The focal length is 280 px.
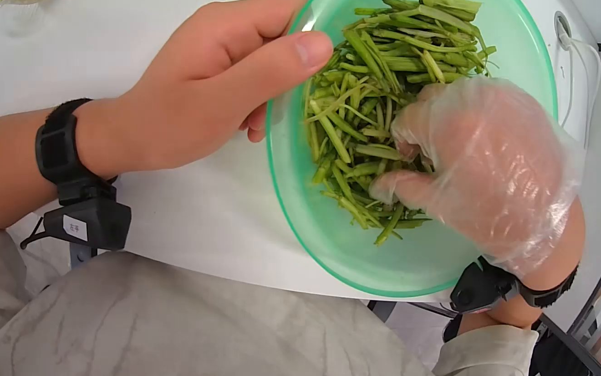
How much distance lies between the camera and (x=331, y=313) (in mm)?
268

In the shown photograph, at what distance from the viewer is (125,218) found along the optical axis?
0.153 metres

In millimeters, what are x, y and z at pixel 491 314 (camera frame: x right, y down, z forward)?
(210, 142, 234)

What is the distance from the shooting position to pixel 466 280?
15.9 centimetres

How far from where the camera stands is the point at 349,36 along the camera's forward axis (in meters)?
0.167

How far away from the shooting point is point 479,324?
0.822 ft

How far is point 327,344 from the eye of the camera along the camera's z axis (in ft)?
0.701

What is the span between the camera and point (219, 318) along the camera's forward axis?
8.74 inches

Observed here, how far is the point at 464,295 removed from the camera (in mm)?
155

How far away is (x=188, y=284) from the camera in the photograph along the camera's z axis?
0.809ft
